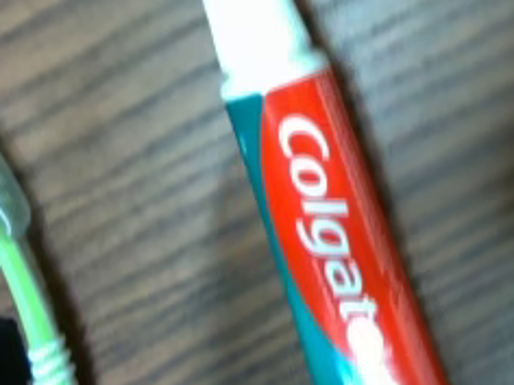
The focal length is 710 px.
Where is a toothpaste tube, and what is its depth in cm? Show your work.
Position in the image: (325, 255)
Opposite edges: (276, 263), (387, 221)
Size in pixels = √((387 - 276)² + (263 - 221)²) = 119 px
Physical size ≈ 2.2 cm
Distance from the camera = focal length · physical size / size in pixels = 710 · 2.2 / 119 = 13.1 cm
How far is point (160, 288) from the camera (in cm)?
15.5
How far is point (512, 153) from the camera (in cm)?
14.2
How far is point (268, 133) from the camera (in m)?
0.129
